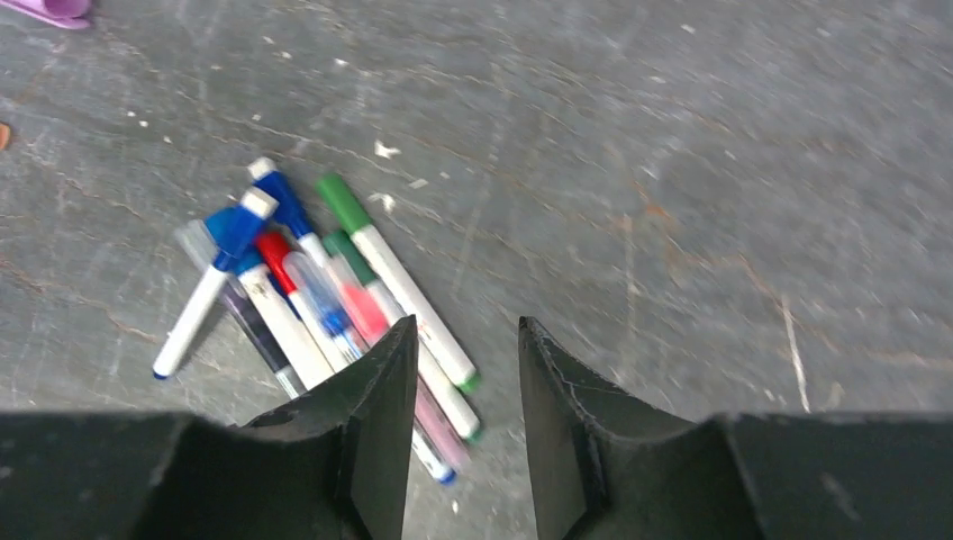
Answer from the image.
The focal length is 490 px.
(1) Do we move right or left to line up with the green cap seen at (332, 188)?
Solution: Left.
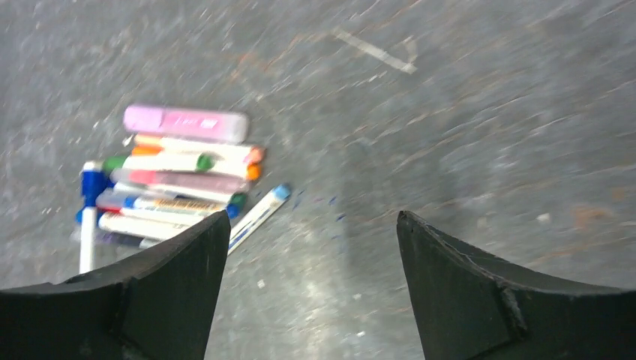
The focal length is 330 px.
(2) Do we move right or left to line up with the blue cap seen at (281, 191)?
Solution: Left.
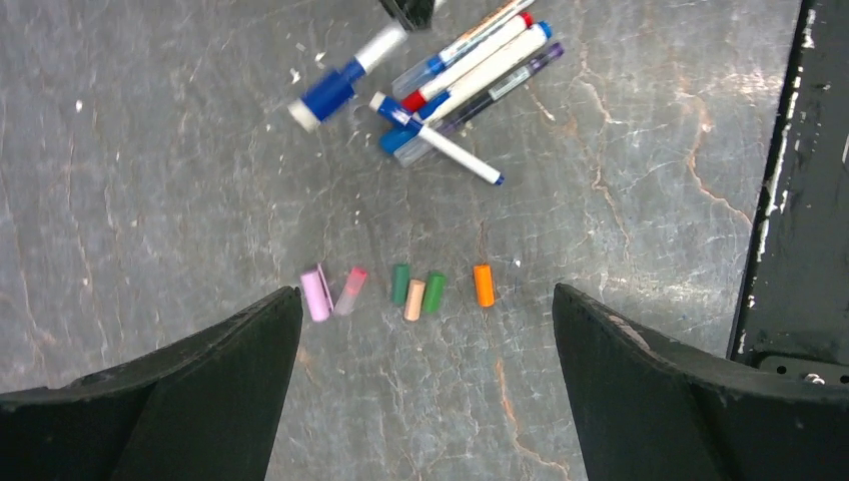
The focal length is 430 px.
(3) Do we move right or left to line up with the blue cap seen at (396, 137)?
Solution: Left.
